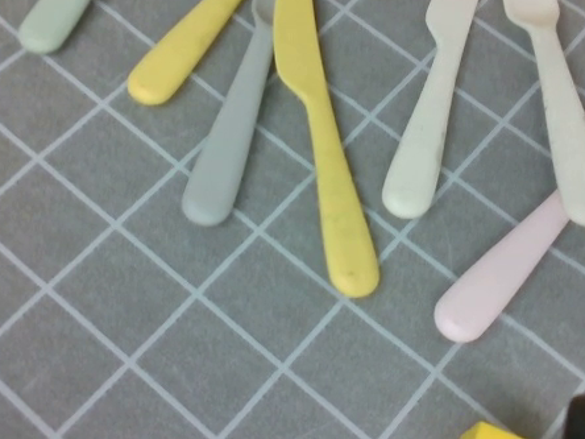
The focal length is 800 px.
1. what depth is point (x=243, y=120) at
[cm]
~35.6 cm.
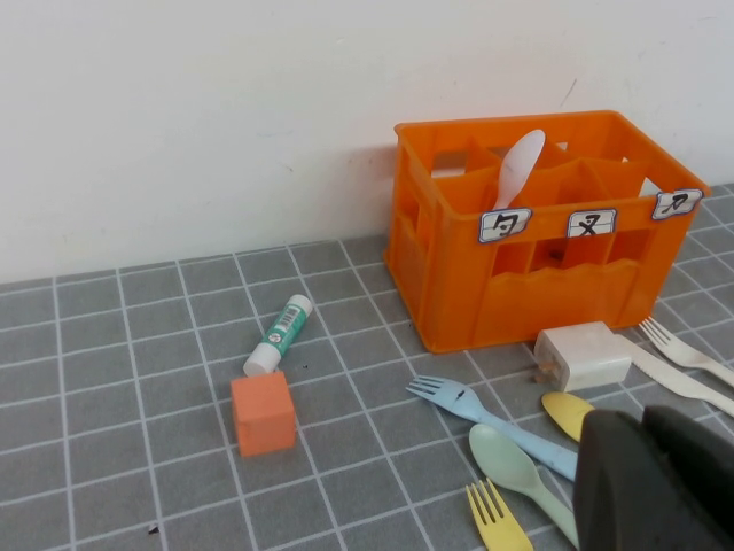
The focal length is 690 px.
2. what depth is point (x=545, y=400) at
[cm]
~52.5 cm.
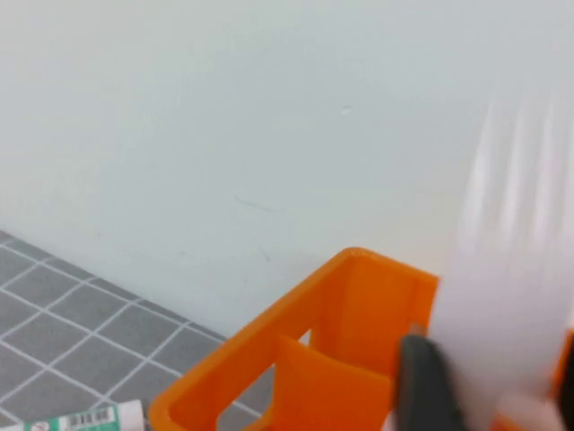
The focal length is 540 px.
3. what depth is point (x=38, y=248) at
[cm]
~45.8 cm.
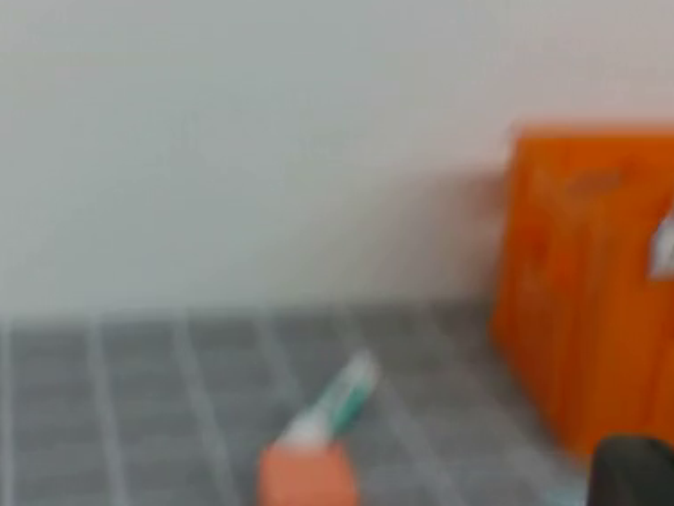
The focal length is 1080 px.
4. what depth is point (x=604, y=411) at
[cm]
~53.8 cm.
